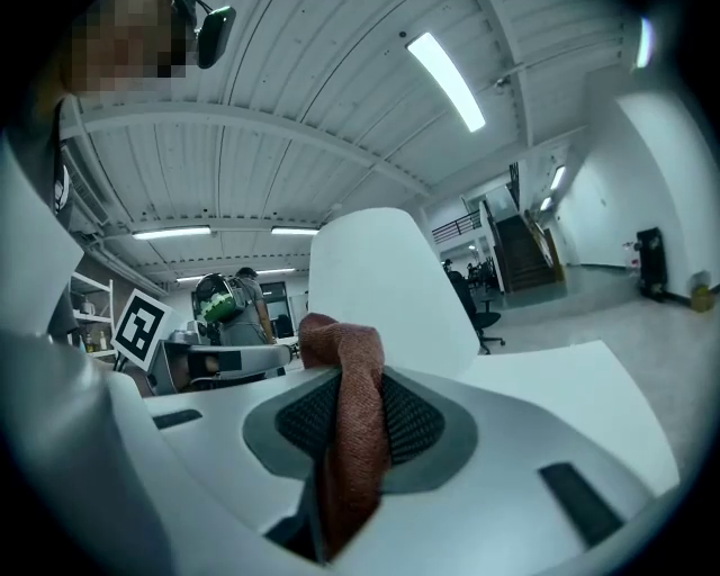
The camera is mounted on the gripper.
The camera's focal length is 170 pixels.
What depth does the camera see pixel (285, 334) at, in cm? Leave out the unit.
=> 430.9
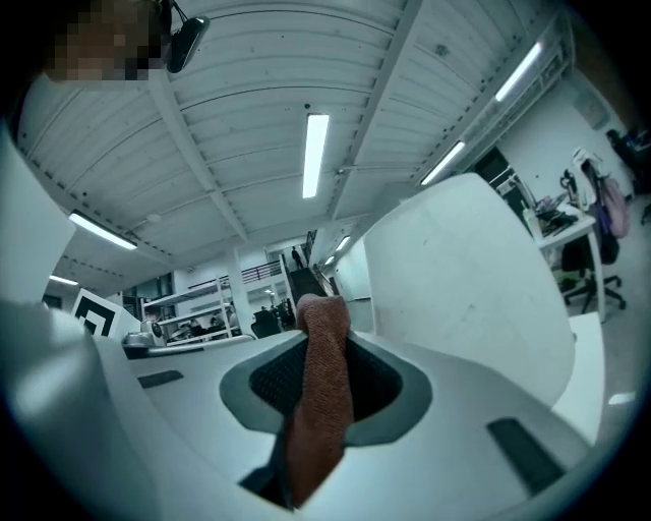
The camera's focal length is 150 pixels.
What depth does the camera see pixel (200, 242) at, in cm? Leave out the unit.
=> 278.5
